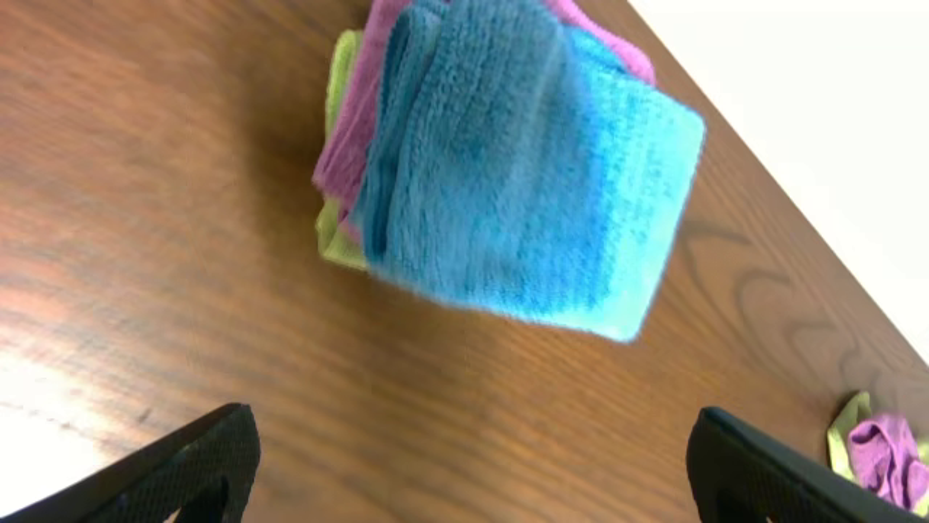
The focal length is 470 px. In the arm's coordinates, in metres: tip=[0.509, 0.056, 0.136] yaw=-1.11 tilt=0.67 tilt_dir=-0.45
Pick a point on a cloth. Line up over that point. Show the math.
Cloth: pixel (533, 154)
Going straight down, the gripper lands at: (297, 315)
Gap right in the image ~ 0.070 m
Gap up in the image ~ 0.069 m
Image right, in the arm's axes = (cos(yaw), sin(yaw)) = (cos(-1.11), sin(-1.11)) = (0.445, -0.896)
Image up, in the arm's axes = (-sin(yaw), cos(yaw)) = (0.896, 0.445)
Move = gap right * image right + gap up * image up = 0.070 * (0.445, -0.896) + 0.069 * (0.896, 0.445) = (0.093, -0.032) m
Goal = tip + move = (0.509, 0.056) + (0.093, -0.032) = (0.602, 0.024) m
Length of the move = sqrt(0.093**2 + (-0.032)**2) = 0.098 m
Lined up before moving (within 0.02 m)? 0.098 >= 0.02, so no
